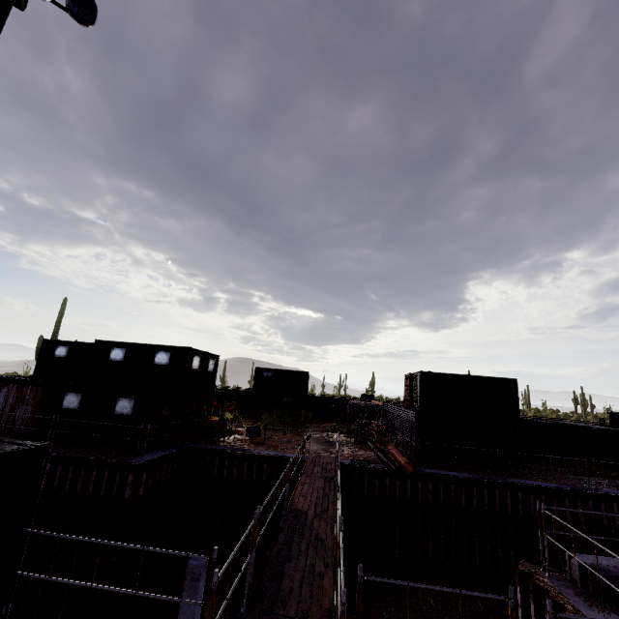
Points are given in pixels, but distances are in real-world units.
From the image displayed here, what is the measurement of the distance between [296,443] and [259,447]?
3458 mm

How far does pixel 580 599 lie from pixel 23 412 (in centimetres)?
2195

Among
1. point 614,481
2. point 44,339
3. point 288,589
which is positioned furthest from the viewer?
point 44,339

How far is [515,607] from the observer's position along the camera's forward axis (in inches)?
499

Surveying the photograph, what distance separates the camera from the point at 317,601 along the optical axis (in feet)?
17.4

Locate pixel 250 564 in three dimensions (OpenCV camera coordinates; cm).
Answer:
(-96, 419, 509)

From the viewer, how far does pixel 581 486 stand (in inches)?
599

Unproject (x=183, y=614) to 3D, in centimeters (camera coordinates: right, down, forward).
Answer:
(-453, 1096, 1112)

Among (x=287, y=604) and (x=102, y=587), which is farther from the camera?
(x=287, y=604)

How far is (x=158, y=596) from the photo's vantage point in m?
3.96

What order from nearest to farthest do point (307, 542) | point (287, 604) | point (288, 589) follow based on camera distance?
point (287, 604), point (288, 589), point (307, 542)

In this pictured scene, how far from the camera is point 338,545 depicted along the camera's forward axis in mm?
5047

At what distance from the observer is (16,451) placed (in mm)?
3410

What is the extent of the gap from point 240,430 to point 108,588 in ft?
58.6

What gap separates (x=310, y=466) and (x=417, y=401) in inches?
417

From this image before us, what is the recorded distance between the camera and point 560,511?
1412 centimetres

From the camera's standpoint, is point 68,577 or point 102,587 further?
point 68,577

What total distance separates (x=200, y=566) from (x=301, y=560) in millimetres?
7642

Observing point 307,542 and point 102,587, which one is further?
point 307,542

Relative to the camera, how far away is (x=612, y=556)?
44.4 ft

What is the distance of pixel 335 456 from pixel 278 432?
25.3 ft

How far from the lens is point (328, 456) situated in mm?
16422

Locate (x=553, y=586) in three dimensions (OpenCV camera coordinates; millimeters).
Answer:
(5040, 5718, 6387)
